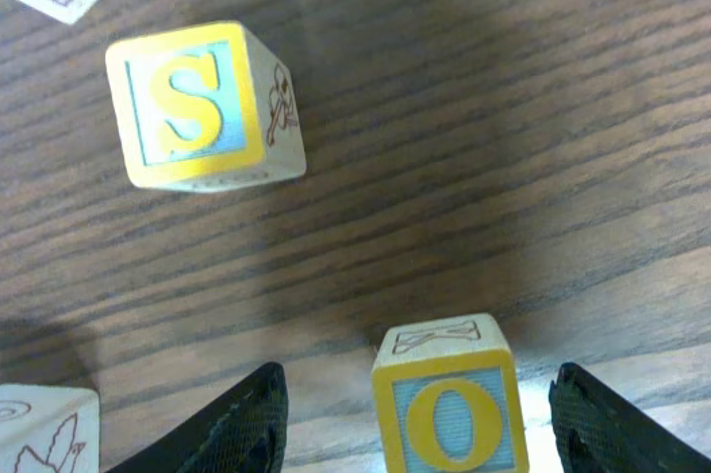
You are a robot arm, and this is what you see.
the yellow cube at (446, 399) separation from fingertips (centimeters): 1
